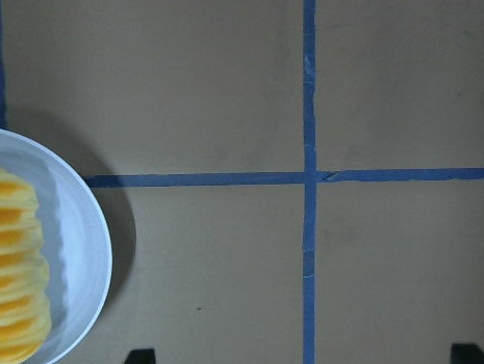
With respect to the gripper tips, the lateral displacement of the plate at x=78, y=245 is 16.3 centimetres left.
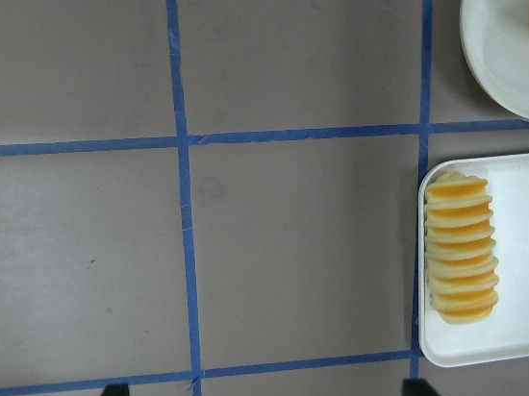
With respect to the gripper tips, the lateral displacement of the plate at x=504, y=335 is 29.0 centimetres right.
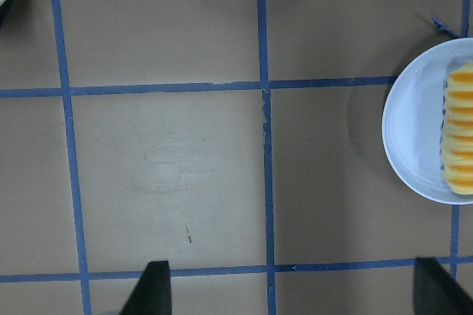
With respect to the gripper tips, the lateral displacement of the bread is 22.9 centimetres right.
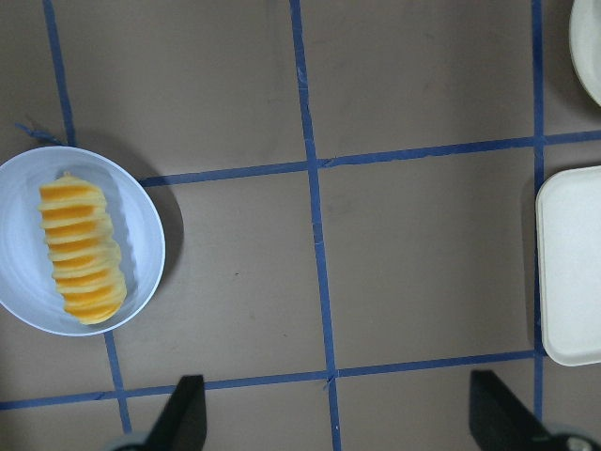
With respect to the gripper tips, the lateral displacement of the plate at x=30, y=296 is 31.0 centimetres left.
